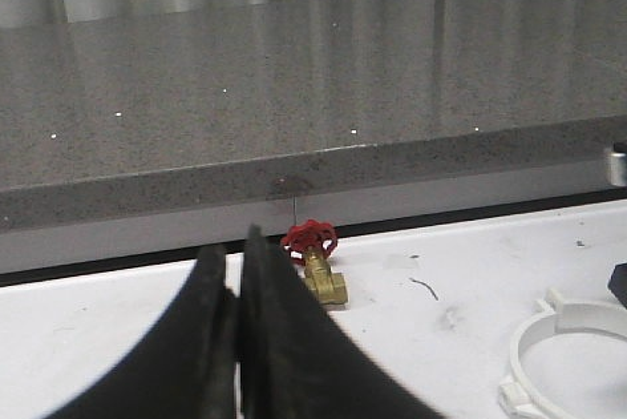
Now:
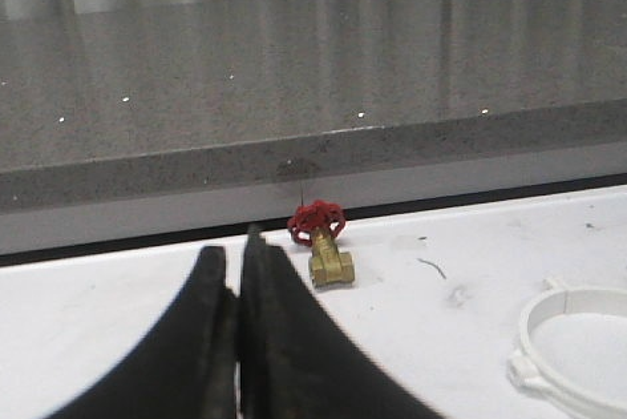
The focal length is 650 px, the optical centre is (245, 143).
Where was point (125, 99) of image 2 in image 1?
[118, 114]
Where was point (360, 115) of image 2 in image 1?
[353, 132]
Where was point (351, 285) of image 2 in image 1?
[343, 306]
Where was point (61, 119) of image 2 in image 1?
[53, 135]
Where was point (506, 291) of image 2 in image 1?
[498, 313]
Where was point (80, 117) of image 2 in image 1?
[72, 134]
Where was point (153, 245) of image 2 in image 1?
[145, 263]
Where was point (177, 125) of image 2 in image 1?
[169, 143]
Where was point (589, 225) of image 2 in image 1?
[579, 243]
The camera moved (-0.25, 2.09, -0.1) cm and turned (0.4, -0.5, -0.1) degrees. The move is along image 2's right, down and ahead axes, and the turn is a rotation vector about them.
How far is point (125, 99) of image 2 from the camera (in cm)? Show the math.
In image 1: (118, 114)
Lens distortion: small
With the camera's turn undone = (118, 114) rotated by (-0.4, 0.5, 0.1) degrees = (124, 118)
Parallax in y = 118 − 99 = 19 px
Pixels from centre = 118 − 143 = -25 px
Depth = (focal length × move down − pixels from centre × move ahead) / parallax = (650 × 2.09 − (-25) × (-0.1)) / 19 = (1358.5 − 2.5) / 19 = 1356 / 19 = 71.4 cm
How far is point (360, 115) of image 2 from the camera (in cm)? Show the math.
In image 1: (353, 132)
Lens distortion: small
With the camera's turn undone = (353, 132) rotated by (-0.4, 0.5, 0.1) degrees = (359, 137)
Parallax in y = 137 − 115 = 22 px
Pixels from centre = 137 − 143 = -6 px
Depth = (focal length × move down − pixels from centre × move ahead) / parallax = (650 × 2.09 − (-6) × (-0.1)) / 22 = (1358.5 − 0.6) / 22 = 1357.9 / 22 = 61.7 cm
